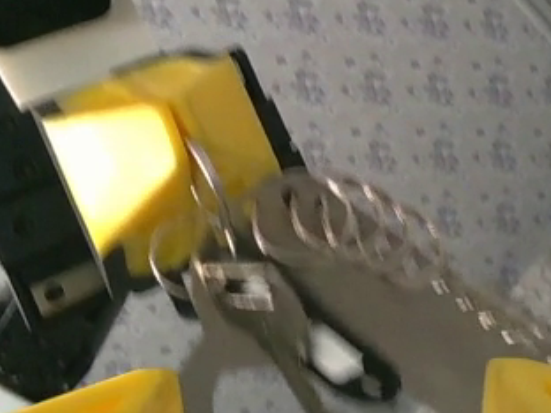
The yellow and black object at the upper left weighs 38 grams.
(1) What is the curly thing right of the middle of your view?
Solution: A coiled metal spring or chain
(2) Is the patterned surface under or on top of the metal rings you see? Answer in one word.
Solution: Under
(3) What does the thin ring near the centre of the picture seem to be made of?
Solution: It seems to be made of shiny metal.
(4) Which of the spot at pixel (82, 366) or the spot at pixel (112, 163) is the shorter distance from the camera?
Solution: Going with the spot at pixel (112, 163).
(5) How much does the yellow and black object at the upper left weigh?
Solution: It weighs 38 grams.
